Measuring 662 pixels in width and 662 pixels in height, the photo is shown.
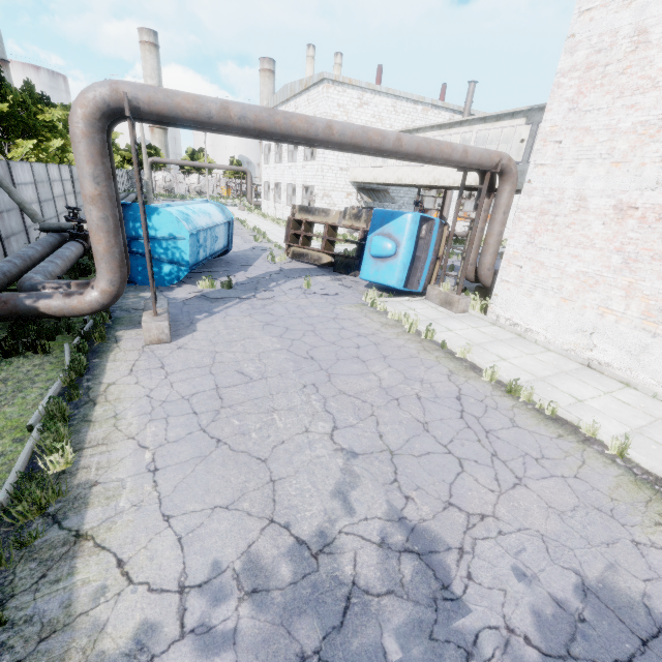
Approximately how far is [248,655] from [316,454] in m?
2.50

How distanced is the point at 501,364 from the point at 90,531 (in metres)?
8.81

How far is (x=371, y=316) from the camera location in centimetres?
1121

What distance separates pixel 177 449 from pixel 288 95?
3425 centimetres

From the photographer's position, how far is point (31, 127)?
2123cm

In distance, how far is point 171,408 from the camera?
5.93 m

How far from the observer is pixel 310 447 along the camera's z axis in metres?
5.33

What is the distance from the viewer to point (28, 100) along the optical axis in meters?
20.2

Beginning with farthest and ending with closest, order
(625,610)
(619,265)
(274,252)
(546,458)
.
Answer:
(274,252) > (619,265) > (546,458) > (625,610)

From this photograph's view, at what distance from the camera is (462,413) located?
6.54 meters

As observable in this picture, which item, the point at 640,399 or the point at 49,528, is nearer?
the point at 49,528

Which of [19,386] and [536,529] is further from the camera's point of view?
[19,386]

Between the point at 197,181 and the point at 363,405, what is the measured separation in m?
70.5

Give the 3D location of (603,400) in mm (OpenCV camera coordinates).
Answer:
(6115, 1566, 7426)

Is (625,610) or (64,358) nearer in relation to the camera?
(625,610)

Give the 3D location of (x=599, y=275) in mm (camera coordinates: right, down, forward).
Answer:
(7032, -1450, 8672)

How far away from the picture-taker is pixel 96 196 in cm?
658

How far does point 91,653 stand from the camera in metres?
2.86

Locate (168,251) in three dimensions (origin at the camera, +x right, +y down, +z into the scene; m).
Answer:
(-5.73, -2.78, 11.65)

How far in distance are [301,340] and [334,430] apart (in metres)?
3.63

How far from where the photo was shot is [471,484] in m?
4.91

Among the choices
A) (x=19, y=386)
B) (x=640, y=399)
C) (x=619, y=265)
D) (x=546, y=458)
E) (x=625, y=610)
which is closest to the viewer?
(x=625, y=610)

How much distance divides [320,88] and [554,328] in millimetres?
24843
